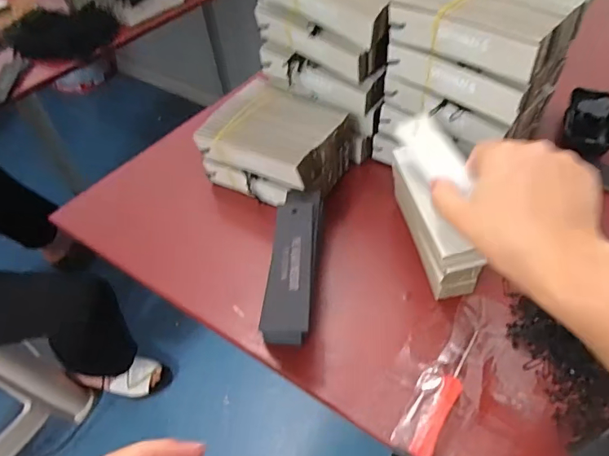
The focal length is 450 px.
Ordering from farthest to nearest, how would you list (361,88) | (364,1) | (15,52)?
1. (15,52)
2. (361,88)
3. (364,1)

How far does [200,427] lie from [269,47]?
957mm

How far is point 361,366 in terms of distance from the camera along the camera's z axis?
356mm

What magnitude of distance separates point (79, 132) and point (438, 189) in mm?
1443

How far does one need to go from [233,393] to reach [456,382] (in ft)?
2.995

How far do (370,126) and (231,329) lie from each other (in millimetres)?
253

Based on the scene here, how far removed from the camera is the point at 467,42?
347 mm

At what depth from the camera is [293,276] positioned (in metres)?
0.352

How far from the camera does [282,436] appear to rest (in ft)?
3.481

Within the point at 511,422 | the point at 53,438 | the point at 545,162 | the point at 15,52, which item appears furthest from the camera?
the point at 53,438

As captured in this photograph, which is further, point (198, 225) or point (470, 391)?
point (198, 225)

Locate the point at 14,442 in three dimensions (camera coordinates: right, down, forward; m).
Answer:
(-0.617, 0.459, 1.018)

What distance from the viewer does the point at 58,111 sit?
141.4cm

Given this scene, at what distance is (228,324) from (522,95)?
0.300 metres

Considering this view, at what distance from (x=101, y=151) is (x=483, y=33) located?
153.8 centimetres

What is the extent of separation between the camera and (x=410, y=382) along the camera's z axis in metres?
0.339

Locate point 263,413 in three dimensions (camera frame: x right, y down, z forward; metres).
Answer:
(-0.097, 0.449, 1.108)

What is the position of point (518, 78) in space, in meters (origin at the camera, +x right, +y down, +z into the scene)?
(0.164, -0.115, 0.335)

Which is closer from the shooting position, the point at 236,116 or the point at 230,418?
the point at 236,116

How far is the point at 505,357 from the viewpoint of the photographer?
0.343 meters

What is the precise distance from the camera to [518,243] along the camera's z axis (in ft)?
0.826

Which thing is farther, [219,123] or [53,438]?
[53,438]

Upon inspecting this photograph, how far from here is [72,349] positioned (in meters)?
1.081
